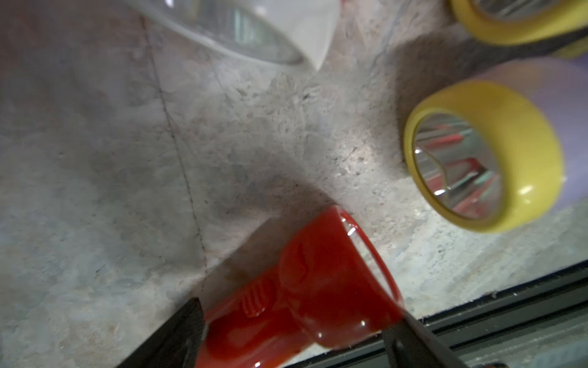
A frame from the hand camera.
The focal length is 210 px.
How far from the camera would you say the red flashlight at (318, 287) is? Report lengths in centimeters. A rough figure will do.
It's 8 cm away.
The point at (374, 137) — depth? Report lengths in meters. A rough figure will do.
The point at (374, 137) sits about 0.09 m away.
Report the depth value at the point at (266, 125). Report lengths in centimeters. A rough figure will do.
Approximately 8 cm.
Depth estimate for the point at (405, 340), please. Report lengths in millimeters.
Roughly 72 mm.
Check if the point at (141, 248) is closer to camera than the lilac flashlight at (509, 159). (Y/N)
N
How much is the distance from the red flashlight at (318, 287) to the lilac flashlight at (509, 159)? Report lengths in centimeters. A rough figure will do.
That's roughly 7 cm.
